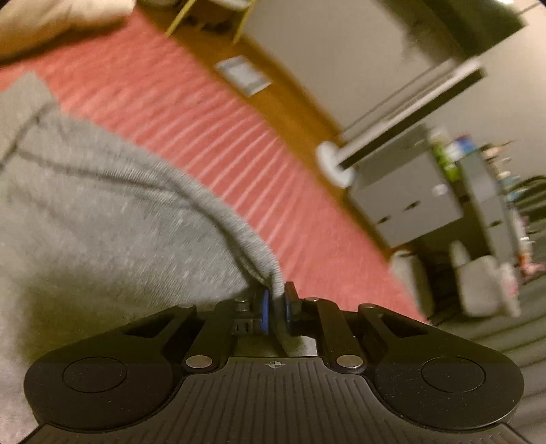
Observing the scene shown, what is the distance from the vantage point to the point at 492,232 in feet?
3.363

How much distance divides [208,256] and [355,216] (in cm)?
130.5

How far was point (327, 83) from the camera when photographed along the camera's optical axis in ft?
4.457

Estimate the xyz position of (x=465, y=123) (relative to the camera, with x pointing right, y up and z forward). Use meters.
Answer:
(1.091, 0.596, 1.066)

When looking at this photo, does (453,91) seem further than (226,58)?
No

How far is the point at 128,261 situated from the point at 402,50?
1591 millimetres

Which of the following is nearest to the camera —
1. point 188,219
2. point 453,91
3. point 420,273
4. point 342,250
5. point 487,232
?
point 188,219

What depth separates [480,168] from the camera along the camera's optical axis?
98.7 centimetres

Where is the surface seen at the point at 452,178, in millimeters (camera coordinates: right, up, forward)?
(905, 252, 1054)

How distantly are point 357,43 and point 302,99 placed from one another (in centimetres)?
52.5

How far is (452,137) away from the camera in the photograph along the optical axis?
3.778 ft

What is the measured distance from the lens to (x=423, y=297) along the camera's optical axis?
146.1 cm

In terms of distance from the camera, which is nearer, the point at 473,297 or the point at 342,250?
the point at 342,250

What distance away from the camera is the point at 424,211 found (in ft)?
3.791

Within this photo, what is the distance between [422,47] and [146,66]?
4.962 ft

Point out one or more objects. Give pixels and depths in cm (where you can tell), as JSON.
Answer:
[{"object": "pillow", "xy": [57, 20]}, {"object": "red ribbed bedspread", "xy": [191, 123], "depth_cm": 18.2}, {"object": "bed stand grey drawers", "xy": [405, 194], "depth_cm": 114.8}]

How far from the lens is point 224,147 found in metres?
0.195

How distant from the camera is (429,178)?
3.413 ft
